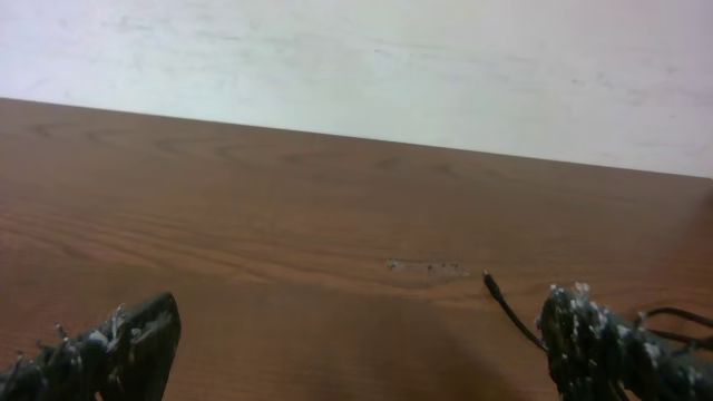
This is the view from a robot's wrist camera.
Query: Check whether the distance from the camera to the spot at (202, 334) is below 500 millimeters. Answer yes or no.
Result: Yes.
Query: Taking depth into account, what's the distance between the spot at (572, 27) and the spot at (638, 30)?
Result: 92 millimeters.
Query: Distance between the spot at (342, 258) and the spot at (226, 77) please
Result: 384 millimeters.
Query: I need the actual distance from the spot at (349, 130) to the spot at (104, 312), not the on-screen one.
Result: 423 millimeters.
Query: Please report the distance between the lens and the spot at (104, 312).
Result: 280 millimeters.
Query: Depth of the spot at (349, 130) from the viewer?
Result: 601 millimeters.
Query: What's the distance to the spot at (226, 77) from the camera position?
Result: 574 millimeters.
